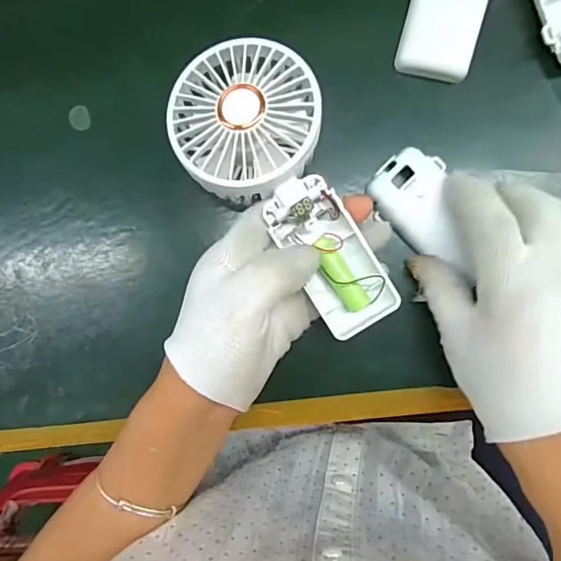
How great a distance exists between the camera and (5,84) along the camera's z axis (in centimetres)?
34.6

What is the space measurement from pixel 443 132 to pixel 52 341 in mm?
305

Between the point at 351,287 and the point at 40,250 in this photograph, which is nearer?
the point at 351,287

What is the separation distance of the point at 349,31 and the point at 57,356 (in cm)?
29.5

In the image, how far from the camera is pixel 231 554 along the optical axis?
0.27m

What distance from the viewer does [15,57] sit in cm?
34.7

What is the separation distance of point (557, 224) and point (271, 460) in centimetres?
25.3

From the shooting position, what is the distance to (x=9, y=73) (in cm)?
34.6

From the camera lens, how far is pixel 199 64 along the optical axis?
0.961ft

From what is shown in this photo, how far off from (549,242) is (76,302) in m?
0.29

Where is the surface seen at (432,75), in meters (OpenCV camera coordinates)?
(0.094, -0.127, 0.329)

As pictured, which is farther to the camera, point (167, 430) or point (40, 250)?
point (40, 250)

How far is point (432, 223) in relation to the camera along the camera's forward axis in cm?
31.1

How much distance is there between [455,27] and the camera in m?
0.32

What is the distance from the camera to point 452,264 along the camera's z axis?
30.1 cm

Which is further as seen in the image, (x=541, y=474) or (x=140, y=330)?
(x=140, y=330)

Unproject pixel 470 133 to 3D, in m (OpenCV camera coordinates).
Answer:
(0.122, -0.093, 0.339)

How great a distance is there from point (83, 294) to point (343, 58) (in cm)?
23.6

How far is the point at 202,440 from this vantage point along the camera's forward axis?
0.29 metres

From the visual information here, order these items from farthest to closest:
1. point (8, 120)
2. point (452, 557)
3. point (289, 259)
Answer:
point (8, 120) > point (452, 557) > point (289, 259)

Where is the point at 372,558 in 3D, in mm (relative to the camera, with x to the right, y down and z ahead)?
(59, 182, 300)

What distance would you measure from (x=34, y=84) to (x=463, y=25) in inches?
11.41

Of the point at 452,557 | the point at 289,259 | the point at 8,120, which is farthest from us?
the point at 8,120
